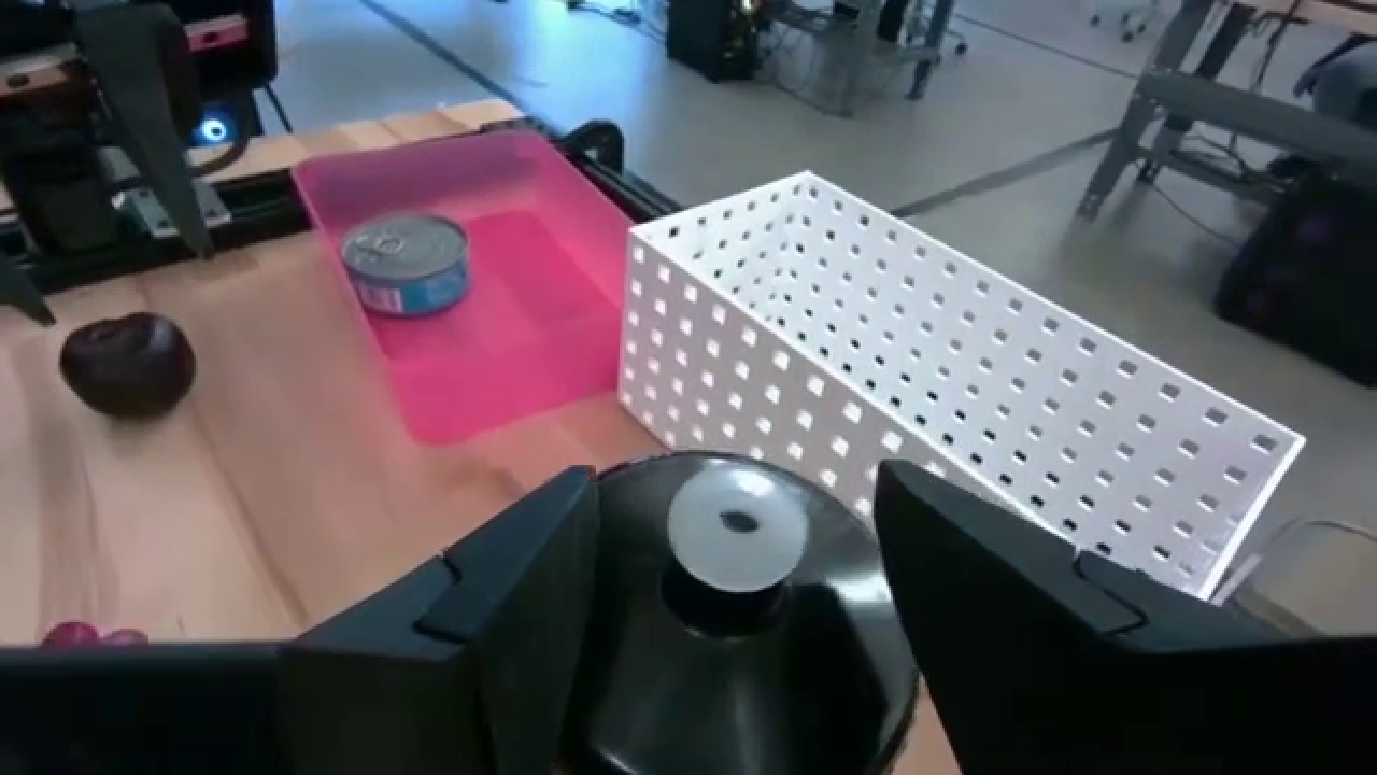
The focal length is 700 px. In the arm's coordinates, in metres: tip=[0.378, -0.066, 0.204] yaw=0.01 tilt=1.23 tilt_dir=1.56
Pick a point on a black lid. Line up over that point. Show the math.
Black lid: pixel (734, 547)
Where the gripper would land: (752, 501)
Gap right in the picture ≈ -0.003 m
Gap up in the picture ≈ -0.011 m
Picture right, in the arm's axes = (cos(yaw), sin(yaw)) = (cos(0.01), sin(0.01)) = (1.000, 0.010)
Picture up, in the arm's axes = (-sin(yaw), cos(yaw)) = (-0.010, 1.000)
Move = gap right * picture right + gap up * picture up = -0.003 * (1.000, 0.010) + (-0.011) * (-0.010, 1.000) = (-0.003, -0.011) m
Goal = tip + move = (0.378, -0.066) + (-0.003, -0.011) = (0.375, -0.077) m
Distance to move = sqrt((-0.003)^2 + (-0.011)^2) = 0.011 m
Lined up before moving (within 0.02 m)? 0.011 < 0.02, so yes
